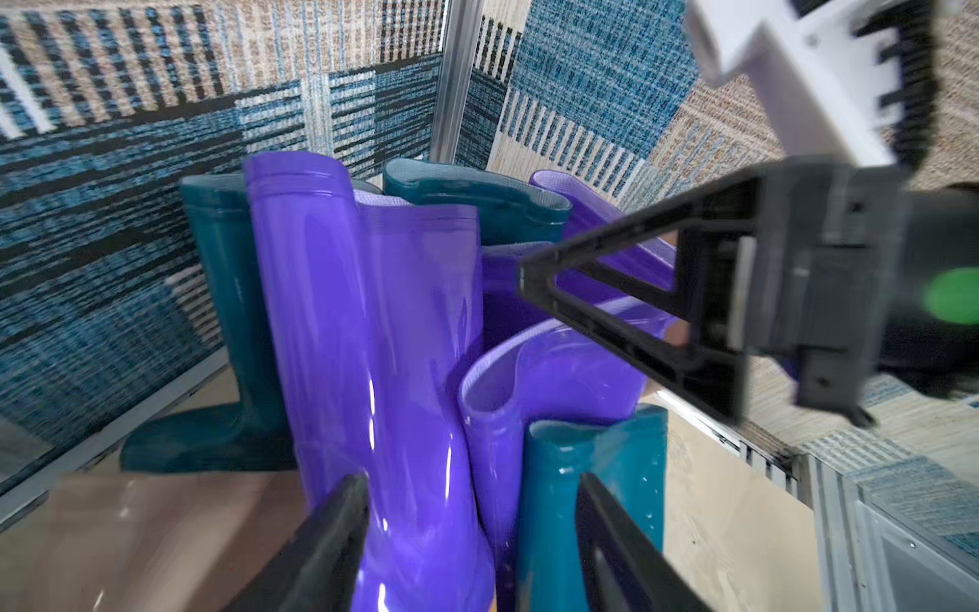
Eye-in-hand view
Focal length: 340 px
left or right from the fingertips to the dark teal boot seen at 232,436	Left
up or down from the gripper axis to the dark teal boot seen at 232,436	Down
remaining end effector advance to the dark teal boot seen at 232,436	15.6 centimetres
